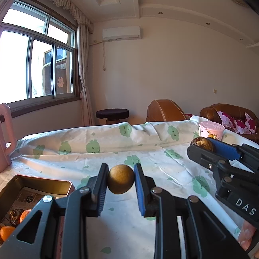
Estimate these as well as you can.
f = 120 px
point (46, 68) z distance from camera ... 1.304 m
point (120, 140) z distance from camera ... 0.385 m
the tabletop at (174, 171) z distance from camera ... 0.268 m
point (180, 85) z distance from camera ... 2.260 m
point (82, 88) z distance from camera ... 2.115 m
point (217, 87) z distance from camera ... 2.160 m
